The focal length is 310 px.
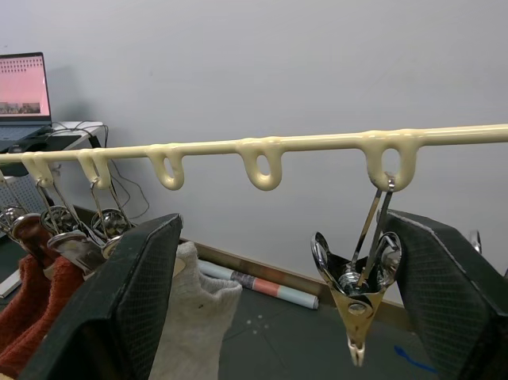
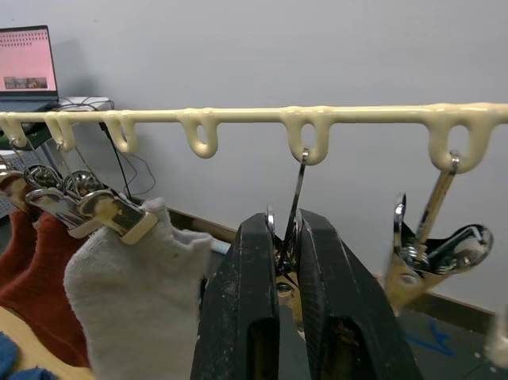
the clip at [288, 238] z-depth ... 10cm
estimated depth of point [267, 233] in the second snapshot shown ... 8cm
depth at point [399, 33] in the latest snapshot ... 66cm
